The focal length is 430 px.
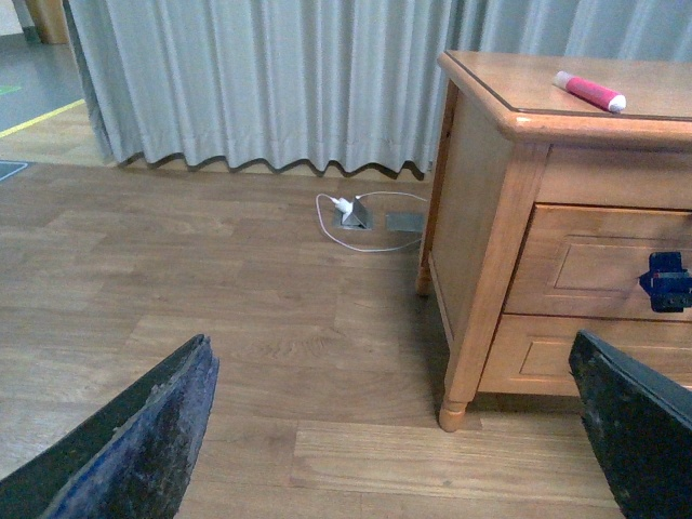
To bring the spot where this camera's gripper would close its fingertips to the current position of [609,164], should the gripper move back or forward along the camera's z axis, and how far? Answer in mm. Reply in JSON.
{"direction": "forward", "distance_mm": 319}

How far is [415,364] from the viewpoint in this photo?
0.824 metres

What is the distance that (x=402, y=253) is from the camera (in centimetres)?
115.3

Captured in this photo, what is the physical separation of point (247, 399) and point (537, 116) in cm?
61.6

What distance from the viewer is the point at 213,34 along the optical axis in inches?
51.84

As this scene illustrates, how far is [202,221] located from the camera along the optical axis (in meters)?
1.250

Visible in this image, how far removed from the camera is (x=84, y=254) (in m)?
1.080

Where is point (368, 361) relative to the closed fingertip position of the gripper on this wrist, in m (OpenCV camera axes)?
(0.035, 0.163, 0.728)

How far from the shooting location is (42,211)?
125.0 centimetres

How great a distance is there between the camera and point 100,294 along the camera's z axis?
96.2 centimetres

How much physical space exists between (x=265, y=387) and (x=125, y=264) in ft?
1.773

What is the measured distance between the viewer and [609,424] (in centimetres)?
8.5

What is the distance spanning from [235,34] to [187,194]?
51.5 cm

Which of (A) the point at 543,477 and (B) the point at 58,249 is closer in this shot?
(A) the point at 543,477

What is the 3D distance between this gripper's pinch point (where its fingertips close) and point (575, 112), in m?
0.389

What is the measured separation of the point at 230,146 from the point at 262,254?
0.574 meters

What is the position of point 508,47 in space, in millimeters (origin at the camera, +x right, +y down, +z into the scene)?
(497, -665, 1300)

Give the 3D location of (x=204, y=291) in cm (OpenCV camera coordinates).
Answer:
(-32.2, 5.9, 98.8)

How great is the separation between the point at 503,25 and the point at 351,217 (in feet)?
2.391

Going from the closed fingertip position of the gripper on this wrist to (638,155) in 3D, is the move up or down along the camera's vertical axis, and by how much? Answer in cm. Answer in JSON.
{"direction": "up", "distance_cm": 12.8}

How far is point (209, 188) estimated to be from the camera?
1.437 metres

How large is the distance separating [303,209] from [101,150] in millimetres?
779

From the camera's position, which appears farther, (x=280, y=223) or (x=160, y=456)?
(x=280, y=223)

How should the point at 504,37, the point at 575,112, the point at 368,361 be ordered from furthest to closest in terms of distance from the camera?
the point at 504,37 → the point at 368,361 → the point at 575,112

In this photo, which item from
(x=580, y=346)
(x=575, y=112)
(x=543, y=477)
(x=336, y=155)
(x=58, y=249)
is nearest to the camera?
(x=580, y=346)

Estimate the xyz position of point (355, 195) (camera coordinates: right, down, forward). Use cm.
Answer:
(3.3, -23.6, 145.0)

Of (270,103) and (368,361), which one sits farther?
(270,103)
